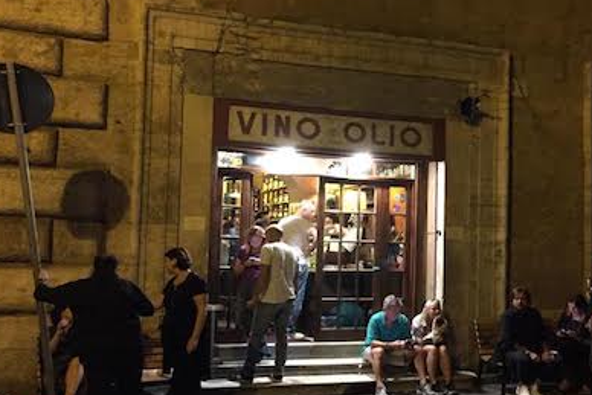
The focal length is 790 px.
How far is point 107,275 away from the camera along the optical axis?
6.62 meters

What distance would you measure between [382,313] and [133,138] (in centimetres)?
361

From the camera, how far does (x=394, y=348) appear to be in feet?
30.7

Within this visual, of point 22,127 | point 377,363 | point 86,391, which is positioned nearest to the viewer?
point 22,127

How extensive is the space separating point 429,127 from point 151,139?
11.7 ft

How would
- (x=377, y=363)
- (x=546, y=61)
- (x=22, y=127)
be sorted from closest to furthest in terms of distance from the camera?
1. (x=22, y=127)
2. (x=377, y=363)
3. (x=546, y=61)

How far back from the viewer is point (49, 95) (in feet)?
20.2

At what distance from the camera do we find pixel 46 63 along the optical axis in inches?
332

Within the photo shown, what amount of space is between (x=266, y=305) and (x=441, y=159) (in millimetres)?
3035

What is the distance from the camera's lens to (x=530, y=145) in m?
10.5

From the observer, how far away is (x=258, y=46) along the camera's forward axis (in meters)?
9.34

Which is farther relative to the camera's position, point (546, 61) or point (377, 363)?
point (546, 61)

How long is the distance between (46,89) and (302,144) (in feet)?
12.9

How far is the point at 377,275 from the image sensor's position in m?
10.4

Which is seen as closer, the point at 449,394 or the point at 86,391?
the point at 86,391

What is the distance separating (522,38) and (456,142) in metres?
1.79

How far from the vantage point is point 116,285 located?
6633 mm

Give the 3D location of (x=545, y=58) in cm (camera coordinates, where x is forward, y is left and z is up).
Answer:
(1066, -343, 191)

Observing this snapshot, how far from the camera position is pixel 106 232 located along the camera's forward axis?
862cm

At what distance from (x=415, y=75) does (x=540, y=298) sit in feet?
11.2

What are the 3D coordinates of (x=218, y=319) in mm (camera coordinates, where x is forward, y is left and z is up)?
(9958, 968, -1541)

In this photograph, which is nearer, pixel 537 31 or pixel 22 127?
pixel 22 127

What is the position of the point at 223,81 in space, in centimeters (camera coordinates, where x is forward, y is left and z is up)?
(921, 84, 135)
